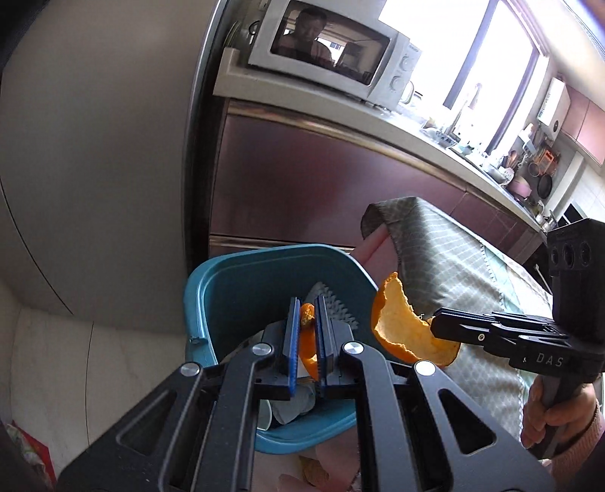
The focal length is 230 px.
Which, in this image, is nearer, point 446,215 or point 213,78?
point 213,78

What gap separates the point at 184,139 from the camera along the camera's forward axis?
0.28 meters

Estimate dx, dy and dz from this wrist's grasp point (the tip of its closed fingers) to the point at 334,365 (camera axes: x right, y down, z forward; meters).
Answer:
(0.010, 0.007, -0.058)

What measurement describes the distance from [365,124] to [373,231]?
0.21 meters

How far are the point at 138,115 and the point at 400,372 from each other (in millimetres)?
383

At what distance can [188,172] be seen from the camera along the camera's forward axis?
346 mm

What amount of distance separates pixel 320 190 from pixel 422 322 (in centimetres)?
40.5

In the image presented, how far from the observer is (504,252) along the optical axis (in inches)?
44.87

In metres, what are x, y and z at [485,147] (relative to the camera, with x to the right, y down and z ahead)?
(1.455, -0.780, 1.352)

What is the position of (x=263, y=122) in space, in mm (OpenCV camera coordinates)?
(-75, -216, 374)

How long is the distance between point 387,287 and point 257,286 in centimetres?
16.1

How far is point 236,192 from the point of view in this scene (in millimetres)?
471

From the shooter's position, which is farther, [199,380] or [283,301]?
[283,301]

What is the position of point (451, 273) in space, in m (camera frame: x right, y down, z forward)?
(0.180, 0.036, 0.246)

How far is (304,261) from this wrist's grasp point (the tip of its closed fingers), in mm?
150

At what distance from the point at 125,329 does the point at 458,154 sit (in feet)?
5.86

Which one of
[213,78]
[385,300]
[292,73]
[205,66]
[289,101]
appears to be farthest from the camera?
[292,73]

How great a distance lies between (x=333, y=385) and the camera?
0.06 metres

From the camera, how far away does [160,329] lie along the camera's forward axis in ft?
2.08

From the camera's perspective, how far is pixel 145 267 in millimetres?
429

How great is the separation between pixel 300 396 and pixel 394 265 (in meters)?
0.24

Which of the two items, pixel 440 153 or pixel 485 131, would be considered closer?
pixel 440 153

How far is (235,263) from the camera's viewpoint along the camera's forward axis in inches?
9.01

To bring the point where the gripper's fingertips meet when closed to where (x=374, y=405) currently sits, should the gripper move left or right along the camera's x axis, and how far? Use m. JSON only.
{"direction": "right", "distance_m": 0.019}

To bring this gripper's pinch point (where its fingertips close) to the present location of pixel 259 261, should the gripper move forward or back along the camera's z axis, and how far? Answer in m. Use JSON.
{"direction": "forward", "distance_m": 0.116}

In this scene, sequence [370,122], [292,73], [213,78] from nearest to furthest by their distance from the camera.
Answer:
1. [213,78]
2. [370,122]
3. [292,73]

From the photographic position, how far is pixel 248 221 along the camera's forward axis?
536 mm
